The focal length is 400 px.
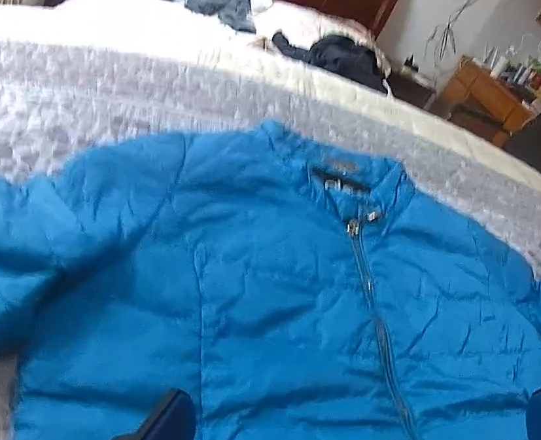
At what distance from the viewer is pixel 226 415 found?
172 mm

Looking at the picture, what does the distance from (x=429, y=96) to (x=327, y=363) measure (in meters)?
2.829

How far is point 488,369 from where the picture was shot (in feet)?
0.807

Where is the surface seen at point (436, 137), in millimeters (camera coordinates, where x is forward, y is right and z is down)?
(713, 308, -167)

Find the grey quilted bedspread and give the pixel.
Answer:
(32, 89)

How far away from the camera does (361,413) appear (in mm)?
191

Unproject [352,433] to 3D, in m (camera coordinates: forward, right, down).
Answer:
(0.179, 0.038, 0.107)

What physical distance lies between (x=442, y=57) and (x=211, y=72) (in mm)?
2826

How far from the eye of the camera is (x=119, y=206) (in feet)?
0.844

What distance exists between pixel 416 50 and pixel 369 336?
306.3cm

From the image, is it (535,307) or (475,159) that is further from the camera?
(475,159)

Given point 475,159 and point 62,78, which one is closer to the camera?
point 62,78

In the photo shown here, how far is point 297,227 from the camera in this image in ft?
1.024

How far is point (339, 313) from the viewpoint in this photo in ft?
0.833

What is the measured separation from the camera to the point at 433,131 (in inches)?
28.80

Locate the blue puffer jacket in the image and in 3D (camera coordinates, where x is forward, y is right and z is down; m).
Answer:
(334, 376), at (0.207, 0.034, 0.086)

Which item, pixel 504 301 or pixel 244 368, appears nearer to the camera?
pixel 244 368

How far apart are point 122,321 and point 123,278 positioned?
2.8cm

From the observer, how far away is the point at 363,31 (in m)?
2.430
